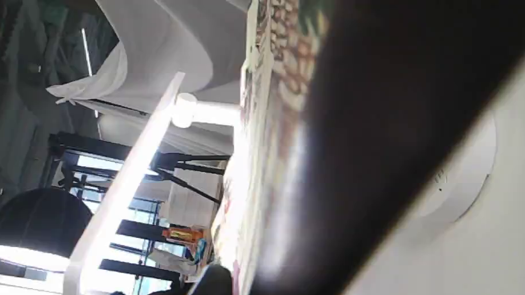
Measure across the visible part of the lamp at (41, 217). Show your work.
Physical span ≈ 56.9 cm
Endpoints: (18, 264), (56, 188)
Span in pixels = √((56 - 18)² + (264 - 188)²) = 85 px
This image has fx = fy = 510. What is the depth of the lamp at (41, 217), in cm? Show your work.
Depth = focal length × physical span / span in pixels = 510 × 56.9 / 85 = 341.4 cm
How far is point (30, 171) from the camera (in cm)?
506.7
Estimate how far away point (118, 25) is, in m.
1.86
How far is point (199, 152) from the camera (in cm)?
262.4
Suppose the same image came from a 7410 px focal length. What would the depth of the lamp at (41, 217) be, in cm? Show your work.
Depth = focal length × physical span / span in pixels = 7410 × 56.9 / 85 = 4960.3 cm
